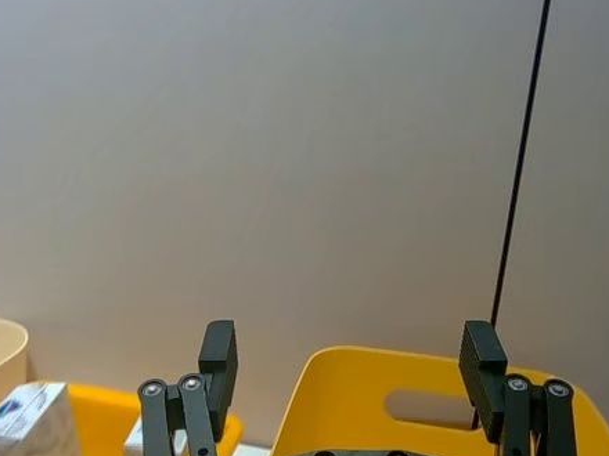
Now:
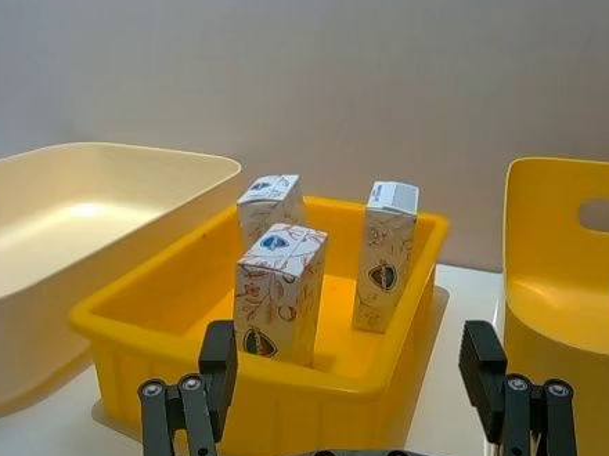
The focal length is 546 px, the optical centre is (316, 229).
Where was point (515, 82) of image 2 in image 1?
[318, 267]
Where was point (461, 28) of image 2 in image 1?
[261, 209]
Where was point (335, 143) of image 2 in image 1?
[136, 315]
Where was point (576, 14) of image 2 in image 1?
[372, 206]
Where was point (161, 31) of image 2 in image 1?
out of view
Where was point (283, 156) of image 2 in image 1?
[80, 325]
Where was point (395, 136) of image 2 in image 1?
[199, 312]
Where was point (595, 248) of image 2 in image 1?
[404, 440]
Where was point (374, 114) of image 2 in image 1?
[176, 288]
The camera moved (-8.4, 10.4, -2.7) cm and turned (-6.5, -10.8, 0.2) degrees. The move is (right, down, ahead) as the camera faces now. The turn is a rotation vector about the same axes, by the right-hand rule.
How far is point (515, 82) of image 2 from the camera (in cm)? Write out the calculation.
Match in image 1: (318, 267)
Lens distortion: small
Without the rotation = (318, 267) rotated by (6.5, 10.8, -0.2) degrees = (422, 205)
Parallax in y = 205 - 82 = 123 px
Pixels from centre = 205 - 229 = -24 px
Depth = (focal length * move down - pixels from centre * move ahead) / parallax = (546 * 10.4 - (-24) * (-2.7)) / 123 = (5678.4 - 64.8) / 123 = 5613.6 / 123 = 45.6 cm
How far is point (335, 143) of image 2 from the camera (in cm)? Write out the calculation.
Match in image 1: (136, 315)
Lens distortion: small
Without the rotation = (136, 315) rotated by (6.5, 10.8, -0.2) degrees = (246, 250)
Parallax in y = 250 - 143 = 107 px
Pixels from centre = 250 - 229 = 21 px
Depth = (focal length * move down - pixels from centre * move ahead) / parallax = (546 * 10.4 - 21 * (-2.7)) / 107 = (5678.4 - (-56.7)) / 107 = 5735.1 / 107 = 53.6 cm
